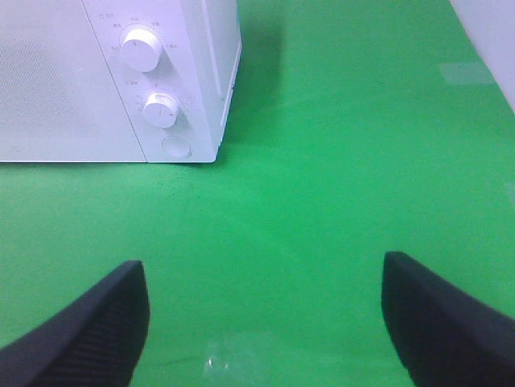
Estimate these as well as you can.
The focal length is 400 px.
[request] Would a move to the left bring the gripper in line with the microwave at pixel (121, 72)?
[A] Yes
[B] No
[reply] [A] Yes
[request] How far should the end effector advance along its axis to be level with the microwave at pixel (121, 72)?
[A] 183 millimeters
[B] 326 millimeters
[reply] [B] 326 millimeters
